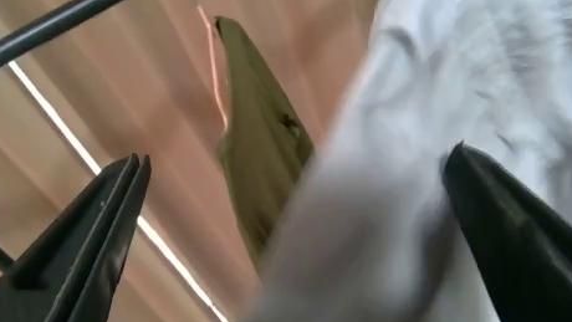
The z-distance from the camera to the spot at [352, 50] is 79.5 centimeters.
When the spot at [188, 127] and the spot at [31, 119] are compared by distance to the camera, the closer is the spot at [31, 119].
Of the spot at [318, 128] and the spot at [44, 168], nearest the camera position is the spot at [44, 168].
